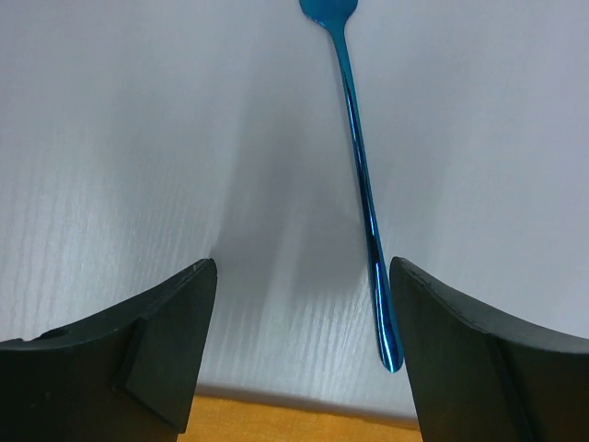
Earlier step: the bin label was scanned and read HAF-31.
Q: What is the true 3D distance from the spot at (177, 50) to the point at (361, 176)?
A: roughly 3.5 inches
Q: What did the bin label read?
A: The bin label read HAF-31.
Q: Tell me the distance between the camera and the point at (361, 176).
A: roughly 6.1 inches
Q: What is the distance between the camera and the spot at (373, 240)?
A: roughly 6.4 inches
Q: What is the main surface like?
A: It is a flat, pale grey or white surface.
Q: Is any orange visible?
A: Yes, there is an orange area along the bottom edge.
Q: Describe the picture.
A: A shiny blue utensil with its head cut off by the top edge lies on a pale surface, with two dark gripper fingers at the bottom.
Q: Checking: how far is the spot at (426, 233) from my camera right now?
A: roughly 6.5 inches
